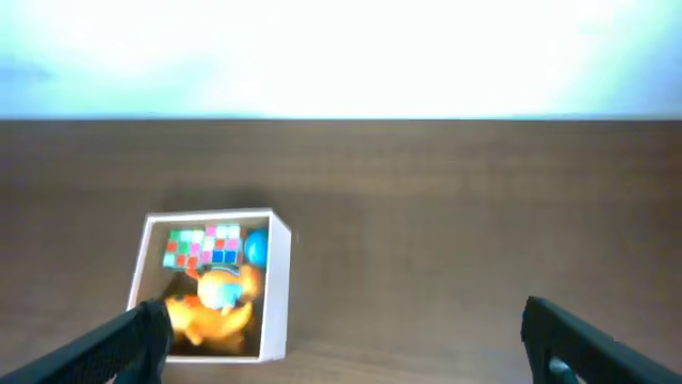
In a coordinate system for this image where y increases upward, would the orange rubbery toy animal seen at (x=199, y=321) get a lower y value than the colour cube seen at (x=209, y=245)? yes
Which side edge, right or left, could the orange rubbery toy animal reach with the shorter sideways trip? left
When adding a border on one side to centre the colour cube seen at (x=209, y=245), which side is left without a border, left or right? right
